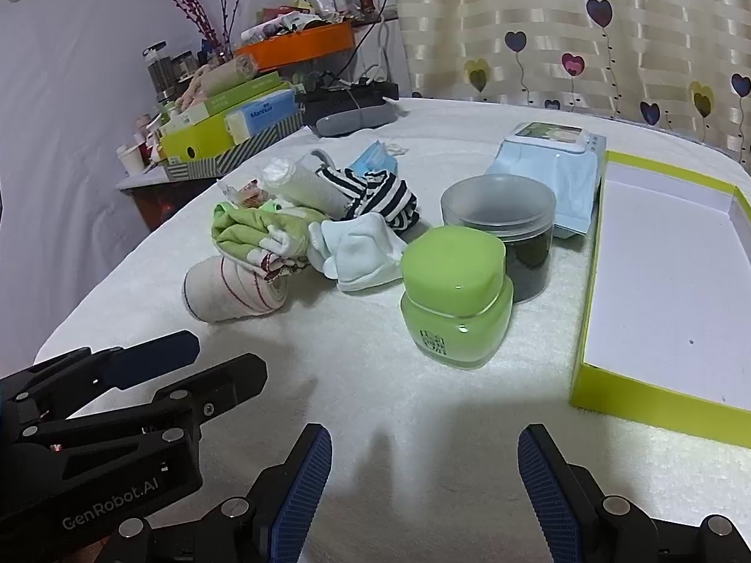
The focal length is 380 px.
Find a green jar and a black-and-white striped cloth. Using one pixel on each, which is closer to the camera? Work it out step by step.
Green jar: at (455, 305), depth ~ 17.0 cm
Black-and-white striped cloth: at (381, 191), depth ~ 23.8 cm
Compare the depths: 17.0 < 23.8
Closer: green jar
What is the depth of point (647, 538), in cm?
6.1
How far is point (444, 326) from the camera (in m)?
0.181
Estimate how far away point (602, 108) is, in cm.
62.6
